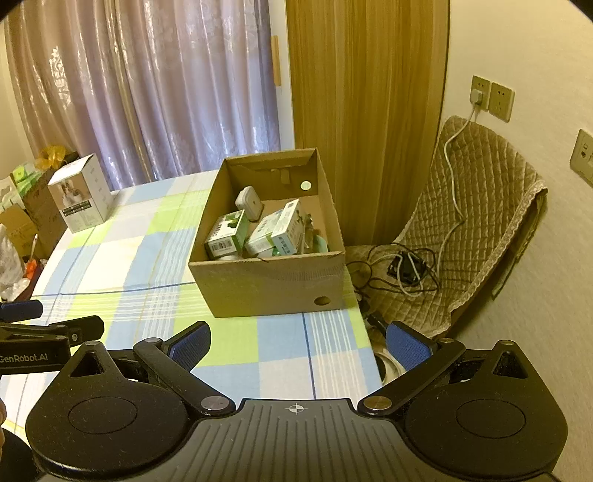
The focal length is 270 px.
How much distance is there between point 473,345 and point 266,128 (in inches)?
60.31

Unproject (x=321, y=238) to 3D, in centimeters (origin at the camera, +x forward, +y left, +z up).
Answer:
(54.4, -4.9, 3.5)

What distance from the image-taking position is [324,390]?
0.34 meters

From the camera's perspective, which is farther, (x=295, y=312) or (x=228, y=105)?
(x=228, y=105)

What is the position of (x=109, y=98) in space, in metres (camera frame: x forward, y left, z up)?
(1.143, 1.082, 0.918)

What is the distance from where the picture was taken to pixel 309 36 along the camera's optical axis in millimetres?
570

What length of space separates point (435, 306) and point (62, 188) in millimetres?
1168

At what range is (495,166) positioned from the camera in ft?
1.70

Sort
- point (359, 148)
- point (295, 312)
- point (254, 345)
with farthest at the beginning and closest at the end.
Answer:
point (359, 148) → point (295, 312) → point (254, 345)

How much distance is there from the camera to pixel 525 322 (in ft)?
1.70

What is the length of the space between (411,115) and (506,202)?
1.453ft

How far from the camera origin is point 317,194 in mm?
671

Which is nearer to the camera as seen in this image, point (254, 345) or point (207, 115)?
point (254, 345)

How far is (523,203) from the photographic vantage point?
1.415 feet

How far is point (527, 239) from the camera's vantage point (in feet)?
1.62

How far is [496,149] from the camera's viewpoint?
507 millimetres

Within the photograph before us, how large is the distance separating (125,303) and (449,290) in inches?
33.32

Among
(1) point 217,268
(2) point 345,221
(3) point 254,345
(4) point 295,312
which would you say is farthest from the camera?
(2) point 345,221

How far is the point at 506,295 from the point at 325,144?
0.70m

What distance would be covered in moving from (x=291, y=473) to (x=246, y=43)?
1.64 m

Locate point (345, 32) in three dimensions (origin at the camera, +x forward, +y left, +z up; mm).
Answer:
(567, -134, 611)

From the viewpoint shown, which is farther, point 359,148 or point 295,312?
point 359,148

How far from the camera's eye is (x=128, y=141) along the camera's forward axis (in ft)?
4.50
